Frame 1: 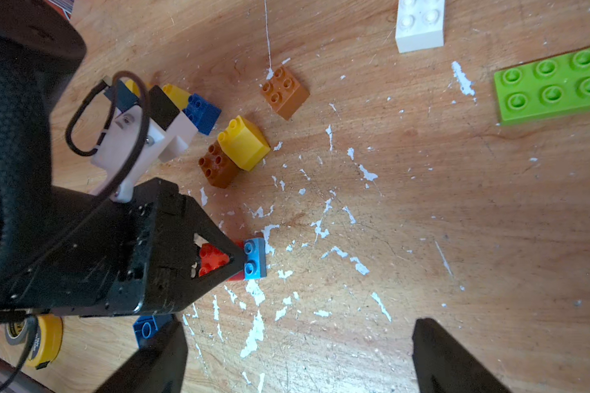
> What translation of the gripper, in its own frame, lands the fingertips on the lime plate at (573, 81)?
Go 6.1 inches to the right, 2.5 inches up and 4.0 inches forward.
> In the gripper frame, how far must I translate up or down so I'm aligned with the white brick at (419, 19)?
Move 3.7 inches up.
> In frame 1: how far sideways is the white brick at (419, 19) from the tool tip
3.4 inches to the right.
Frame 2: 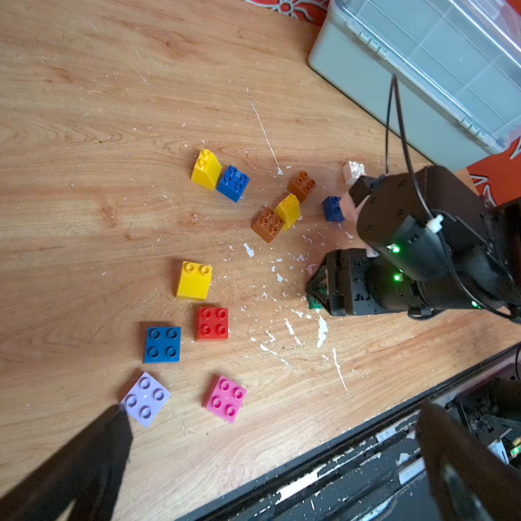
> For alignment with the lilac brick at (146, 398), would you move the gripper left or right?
That's left.
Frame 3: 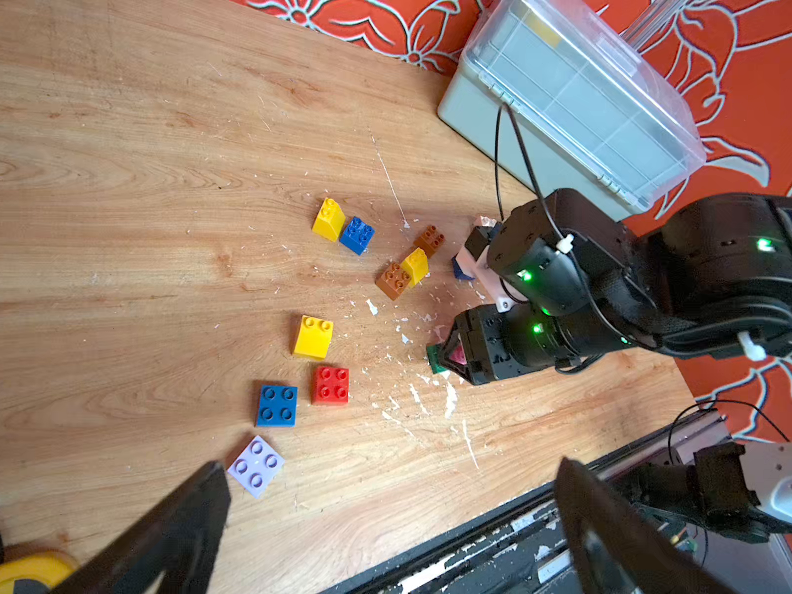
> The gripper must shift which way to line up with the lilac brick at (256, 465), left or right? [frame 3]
Left, judging by the image.
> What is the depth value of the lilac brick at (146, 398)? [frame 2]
That's 10.3 inches.
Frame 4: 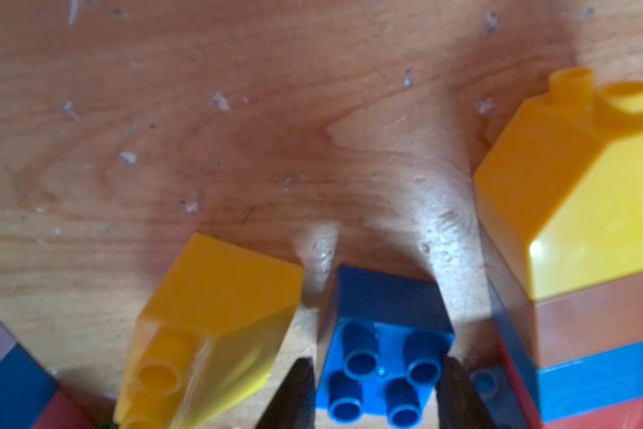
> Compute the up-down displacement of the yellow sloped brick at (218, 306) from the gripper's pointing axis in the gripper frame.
Approximately 1.1 inches up.
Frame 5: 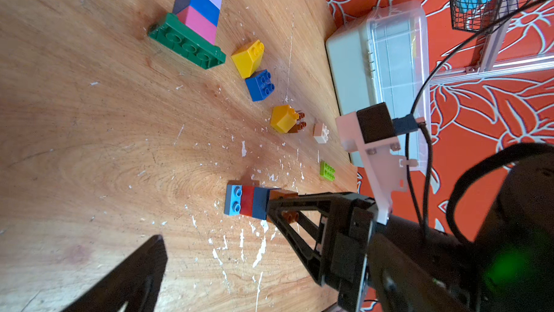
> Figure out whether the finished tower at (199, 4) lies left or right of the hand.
Left, that's it.
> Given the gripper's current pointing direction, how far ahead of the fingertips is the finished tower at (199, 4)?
6.2 inches or so.
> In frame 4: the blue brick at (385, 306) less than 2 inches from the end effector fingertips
Yes.
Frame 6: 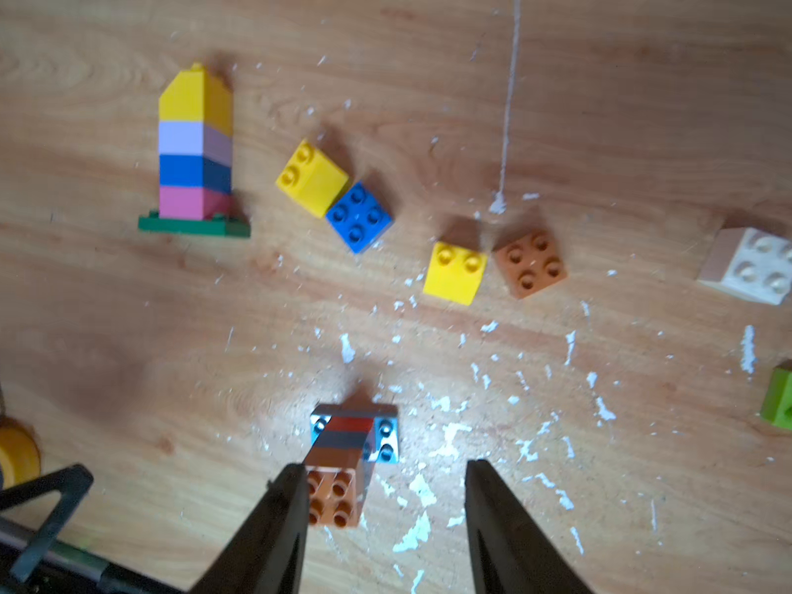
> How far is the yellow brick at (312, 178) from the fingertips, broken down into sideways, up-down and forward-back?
Move the gripper 1.9 inches to the left, 2.1 inches up and 6.0 inches forward.
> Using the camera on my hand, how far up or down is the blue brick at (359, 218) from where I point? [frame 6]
Approximately 1.2 inches up.
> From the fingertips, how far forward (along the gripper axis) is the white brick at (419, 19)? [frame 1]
I'd say 6.4 inches.
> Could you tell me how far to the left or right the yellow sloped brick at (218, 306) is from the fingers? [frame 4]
1.3 inches to the left, more or less.
